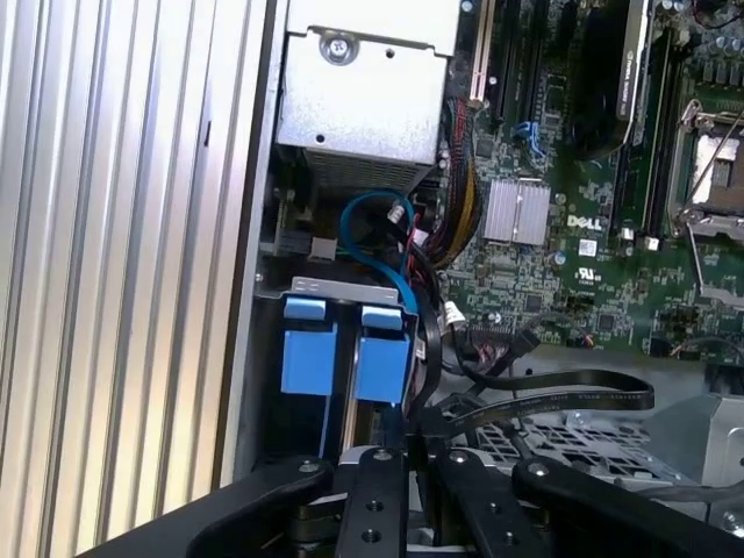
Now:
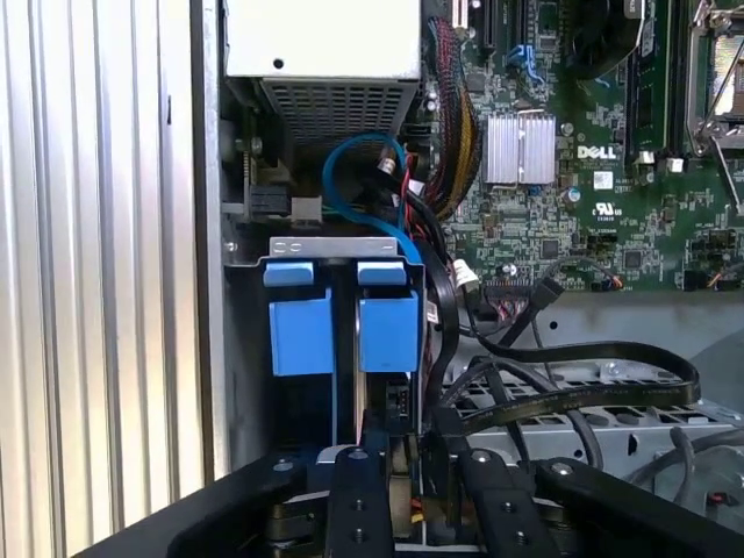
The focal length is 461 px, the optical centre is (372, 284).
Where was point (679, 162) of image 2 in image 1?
[655, 241]
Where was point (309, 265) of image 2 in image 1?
[322, 303]
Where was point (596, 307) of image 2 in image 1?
[569, 361]
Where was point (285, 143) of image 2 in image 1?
[313, 192]
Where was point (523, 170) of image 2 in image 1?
[517, 230]
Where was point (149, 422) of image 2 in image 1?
[148, 414]
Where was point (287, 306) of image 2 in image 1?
[300, 335]
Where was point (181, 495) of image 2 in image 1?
[168, 486]
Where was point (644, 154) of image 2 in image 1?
[625, 230]
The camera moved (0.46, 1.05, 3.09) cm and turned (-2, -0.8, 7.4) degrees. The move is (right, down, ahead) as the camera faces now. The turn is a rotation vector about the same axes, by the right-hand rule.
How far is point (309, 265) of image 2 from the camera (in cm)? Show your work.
In image 1: (322, 303)
Lens distortion: small
Without the rotation = (322, 303) rotated by (2, 0.8, -7.4) degrees = (330, 293)
Parallax in y = 293 - 265 = 28 px
Pixels from centre = 293 - 284 = 9 px
Depth = (focal length · move down - pixels from centre · move ahead) / parallax = (461 · 1.05 - 9 · 3.09) / 28 = (484.05 - 27.81) / 28 = 456.24 / 28 = 16.3 cm
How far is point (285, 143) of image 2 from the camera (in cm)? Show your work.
In image 1: (313, 192)
Lens distortion: small
Without the rotation = (313, 192) rotated by (2, 0.8, -7.4) degrees = (307, 183)
Parallax in y = 183 - 143 = 40 px
Pixels from centre = 183 - 284 = -101 px
Depth = (focal length · move down - pixels from centre · move ahead) / parallax = (461 · 1.05 - (-101) · 3.09) / 40 = (484.05 - (-312.09)) / 40 = 796.14 / 40 = 19.9 cm
